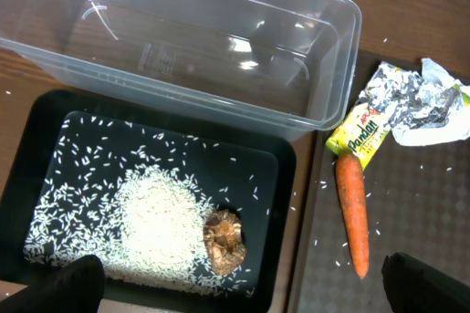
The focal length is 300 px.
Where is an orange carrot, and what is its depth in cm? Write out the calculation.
Pixel: (352, 209)
Endpoints: (346, 154), (362, 277)
Span in the image = √((362 - 346)² + (277 - 154)²) = 124 px
Real span ≈ 13.5 cm
Depth = focal length × real span / span in the image = 300 × 13.5 / 124 = 32.7 cm
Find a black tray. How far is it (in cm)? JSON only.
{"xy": [283, 220], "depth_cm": 31.0}
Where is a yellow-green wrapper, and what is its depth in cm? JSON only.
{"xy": [360, 137], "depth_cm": 34.5}
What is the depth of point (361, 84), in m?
0.37
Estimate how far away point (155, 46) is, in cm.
35.1
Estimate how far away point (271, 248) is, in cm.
31.5
